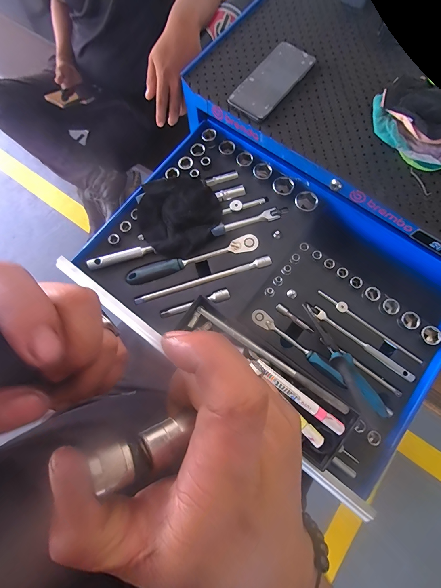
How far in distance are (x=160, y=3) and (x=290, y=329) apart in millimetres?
900

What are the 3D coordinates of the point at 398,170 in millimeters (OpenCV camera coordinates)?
(279, -193, 413)

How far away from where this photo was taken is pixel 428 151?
1.309ft

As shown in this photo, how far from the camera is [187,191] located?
49.8cm

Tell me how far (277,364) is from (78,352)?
299 mm

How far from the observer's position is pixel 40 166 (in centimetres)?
174.4

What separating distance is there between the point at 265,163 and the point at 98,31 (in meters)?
0.78

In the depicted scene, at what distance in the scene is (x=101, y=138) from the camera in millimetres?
1015

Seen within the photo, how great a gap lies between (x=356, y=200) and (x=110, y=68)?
94.8cm

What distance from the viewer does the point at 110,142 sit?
1.01 metres

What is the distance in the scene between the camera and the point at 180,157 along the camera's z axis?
520 mm

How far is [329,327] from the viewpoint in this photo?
1.425 ft

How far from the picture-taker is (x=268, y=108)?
444 millimetres

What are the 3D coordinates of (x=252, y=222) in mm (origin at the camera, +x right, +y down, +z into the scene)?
(59, -133, 491)

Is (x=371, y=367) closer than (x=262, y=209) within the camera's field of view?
Yes

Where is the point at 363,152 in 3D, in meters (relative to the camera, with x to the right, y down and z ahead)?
(0.228, -0.226, 0.421)

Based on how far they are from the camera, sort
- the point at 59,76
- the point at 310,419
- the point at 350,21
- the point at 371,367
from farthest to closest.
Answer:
the point at 59,76 → the point at 350,21 → the point at 371,367 → the point at 310,419

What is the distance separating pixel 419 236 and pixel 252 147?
0.33 m

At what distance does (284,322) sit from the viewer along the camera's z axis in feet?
1.47

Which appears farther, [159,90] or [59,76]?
[59,76]

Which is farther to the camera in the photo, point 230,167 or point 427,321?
point 230,167

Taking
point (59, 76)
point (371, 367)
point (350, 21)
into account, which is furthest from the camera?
point (59, 76)

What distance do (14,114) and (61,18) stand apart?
37.8 cm
